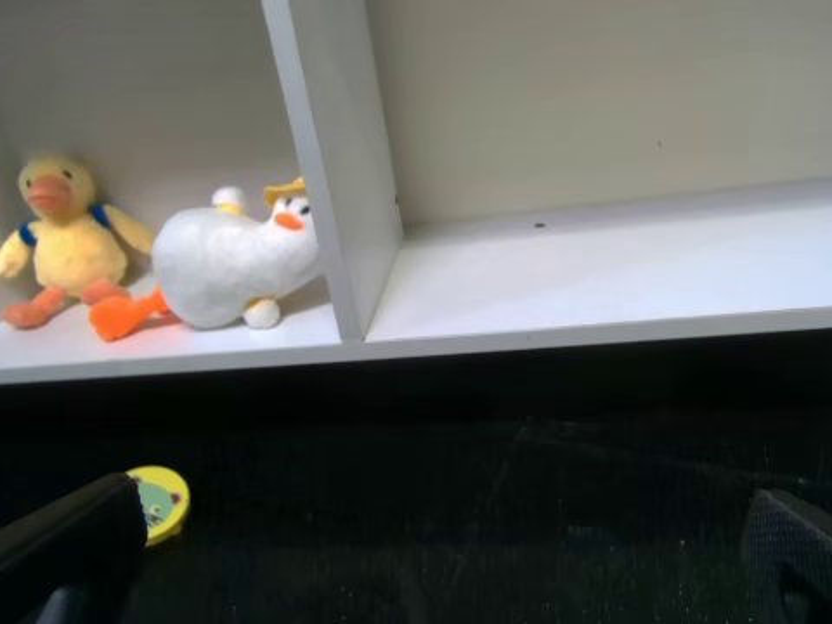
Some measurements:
Which piece, right or left, would the yellow plush duck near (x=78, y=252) land in if the picture were sliced top to bottom at a point between the yellow plush duck and the white duck plush?

Left

From the camera's view, is it untrue that the yellow plush duck is not to the left of the white duck plush?

Yes

